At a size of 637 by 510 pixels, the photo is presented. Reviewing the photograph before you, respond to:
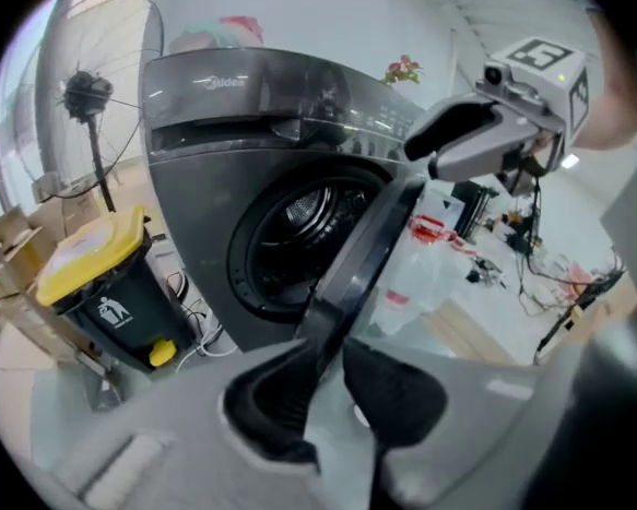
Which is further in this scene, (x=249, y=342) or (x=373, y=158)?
(x=249, y=342)

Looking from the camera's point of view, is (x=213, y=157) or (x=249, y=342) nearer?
(x=213, y=157)

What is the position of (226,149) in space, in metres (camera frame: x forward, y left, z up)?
(0.172, 0.115, 0.133)

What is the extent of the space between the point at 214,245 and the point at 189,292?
647 millimetres

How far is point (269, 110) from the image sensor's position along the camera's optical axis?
6.44 inches

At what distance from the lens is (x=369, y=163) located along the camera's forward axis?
27.1 cm

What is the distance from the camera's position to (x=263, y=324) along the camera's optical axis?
41.7 cm

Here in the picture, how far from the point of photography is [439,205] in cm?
114.3

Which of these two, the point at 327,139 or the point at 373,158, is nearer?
the point at 327,139

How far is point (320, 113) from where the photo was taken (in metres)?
0.188

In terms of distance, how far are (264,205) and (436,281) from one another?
2.265 ft

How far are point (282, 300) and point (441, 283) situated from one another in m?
0.702

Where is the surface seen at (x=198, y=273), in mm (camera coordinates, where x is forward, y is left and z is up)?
(252, 210, -32)

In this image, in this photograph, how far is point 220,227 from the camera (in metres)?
0.228

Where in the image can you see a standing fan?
(87,99)

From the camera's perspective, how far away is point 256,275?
32.8cm

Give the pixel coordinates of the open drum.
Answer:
(295, 237)

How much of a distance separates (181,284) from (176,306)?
16.7 cm

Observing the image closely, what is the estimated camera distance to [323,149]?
0.223 meters
